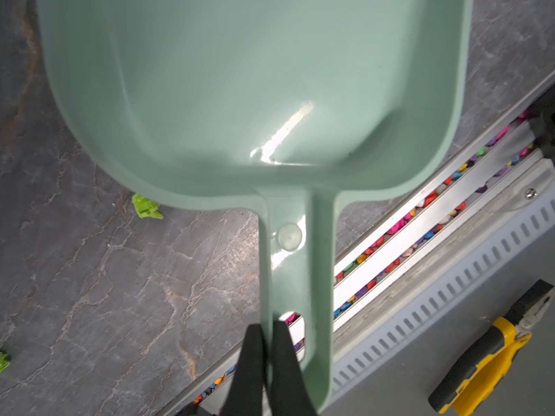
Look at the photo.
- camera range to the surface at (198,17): 8.6 cm
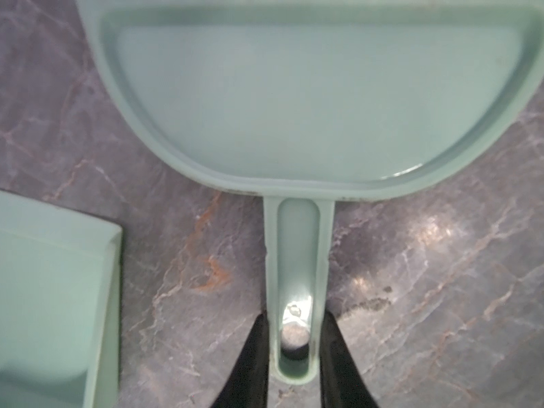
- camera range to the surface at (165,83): 7.1 cm
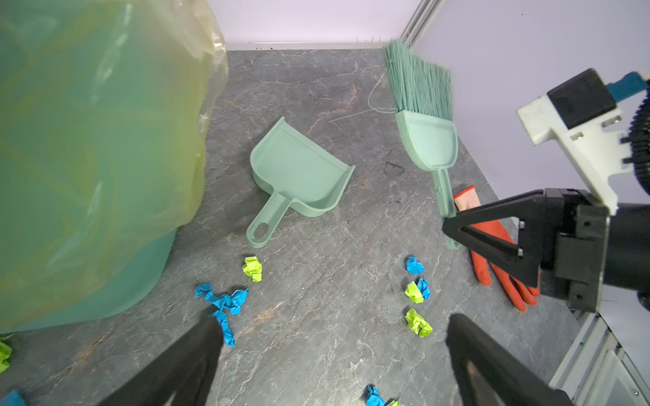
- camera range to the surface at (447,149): 24.7 cm
